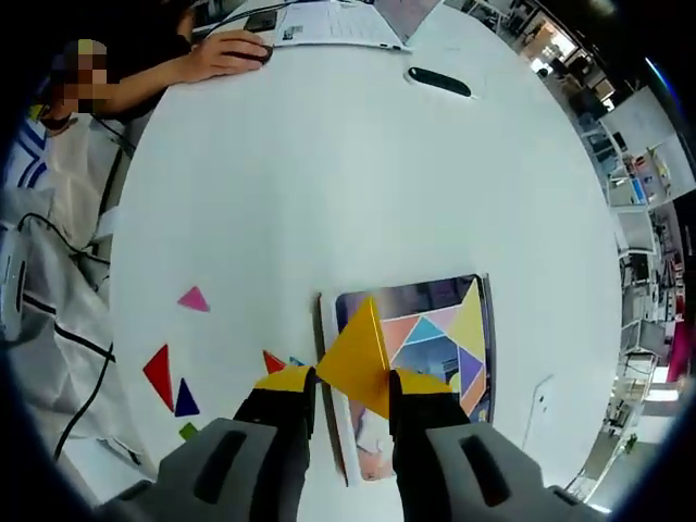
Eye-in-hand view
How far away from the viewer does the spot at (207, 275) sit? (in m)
About 0.189 m

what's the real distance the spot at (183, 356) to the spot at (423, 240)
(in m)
About 0.272 m

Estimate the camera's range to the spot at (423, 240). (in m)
About 0.224 m

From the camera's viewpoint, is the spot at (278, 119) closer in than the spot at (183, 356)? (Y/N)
N

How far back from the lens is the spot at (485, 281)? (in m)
About 0.209 m

